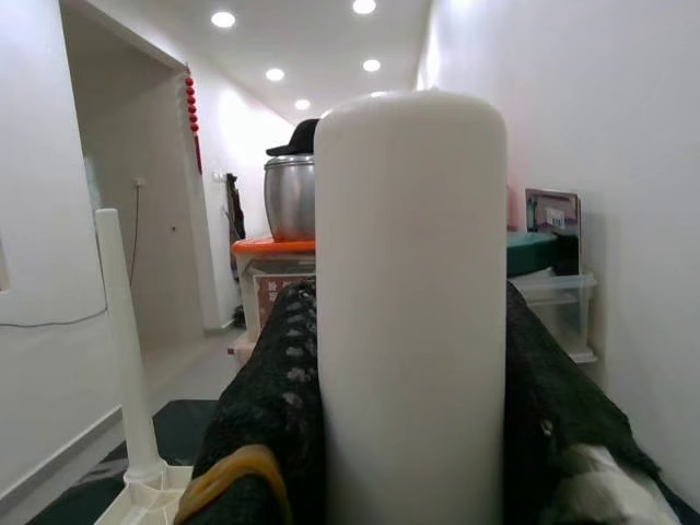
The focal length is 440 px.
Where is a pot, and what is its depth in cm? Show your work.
Location: (290, 205)
Endpoints: (289, 155), (289, 241)
Span in pixels = 241 - 155 = 86 px
True span: about 23.0 cm
Distance = focal length * true span / span in pixels = 440 * 23.0 / 86 = 117.7 cm
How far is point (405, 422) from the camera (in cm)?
5.9
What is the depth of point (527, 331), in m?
0.072
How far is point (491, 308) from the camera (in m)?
0.063
